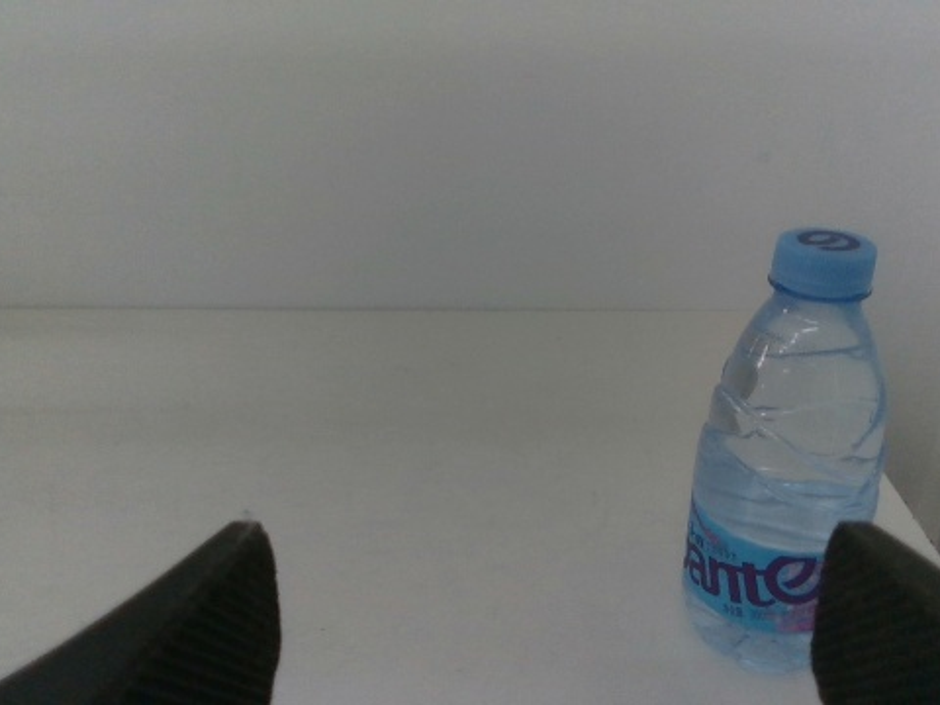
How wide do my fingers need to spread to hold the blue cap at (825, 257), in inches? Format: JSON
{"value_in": 1.1}
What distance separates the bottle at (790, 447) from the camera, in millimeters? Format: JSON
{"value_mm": 295}
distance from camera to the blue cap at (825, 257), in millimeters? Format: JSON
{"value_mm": 273}
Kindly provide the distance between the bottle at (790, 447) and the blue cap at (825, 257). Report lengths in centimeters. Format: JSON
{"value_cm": 6.5}
